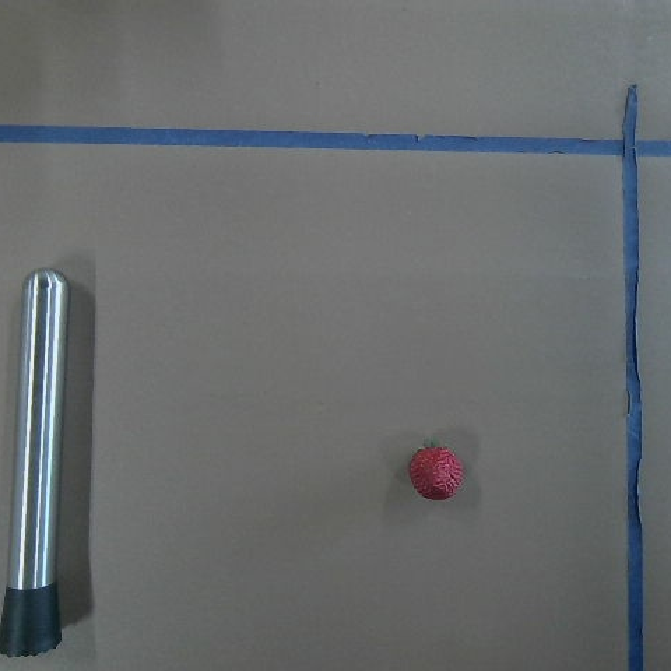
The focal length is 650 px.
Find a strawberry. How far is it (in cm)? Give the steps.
Position in the image: (436, 469)
Endpoints: (416, 453), (454, 491)
Span in the image = sqrt((454 - 416)^2 + (491 - 453)^2) = 54 px
True span: about 3.0 cm
Distance from the camera = focal length * true span / span in the image = 650 * 3.0 / 54 = 36.1 cm
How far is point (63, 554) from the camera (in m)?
0.371
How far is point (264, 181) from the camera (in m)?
0.384
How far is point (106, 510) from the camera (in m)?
0.373
